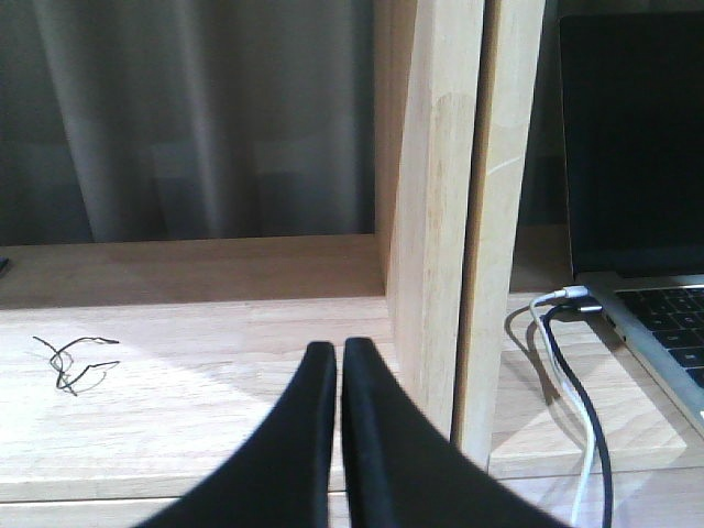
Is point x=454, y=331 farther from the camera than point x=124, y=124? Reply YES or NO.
NO

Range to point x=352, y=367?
10.1 centimeters

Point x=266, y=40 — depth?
56.1 centimeters

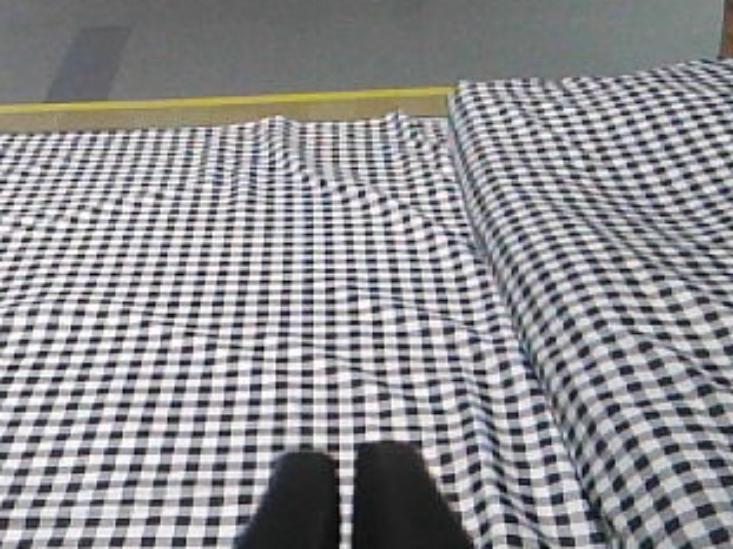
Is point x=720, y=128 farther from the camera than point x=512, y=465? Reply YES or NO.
YES

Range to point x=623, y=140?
121.5 centimeters

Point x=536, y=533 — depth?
78.4 centimeters

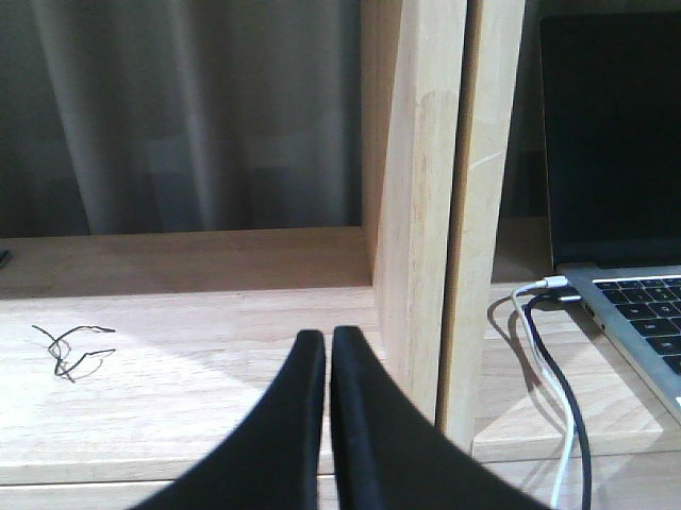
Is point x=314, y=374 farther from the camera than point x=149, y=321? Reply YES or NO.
NO

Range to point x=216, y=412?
32.9 centimeters

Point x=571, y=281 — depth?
43.0 centimeters

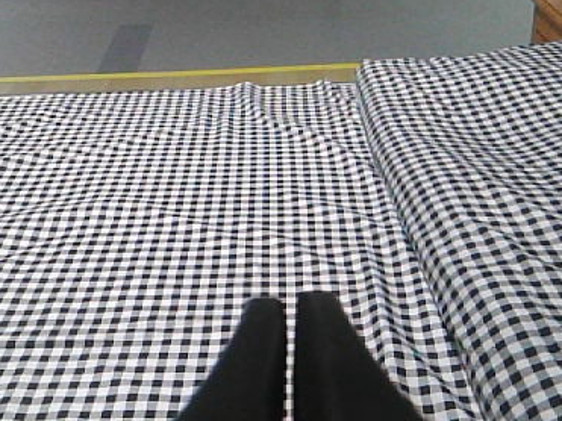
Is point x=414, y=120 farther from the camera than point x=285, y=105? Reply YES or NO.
NO

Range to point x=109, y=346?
81.8 centimeters

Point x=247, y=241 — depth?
98.3 centimeters

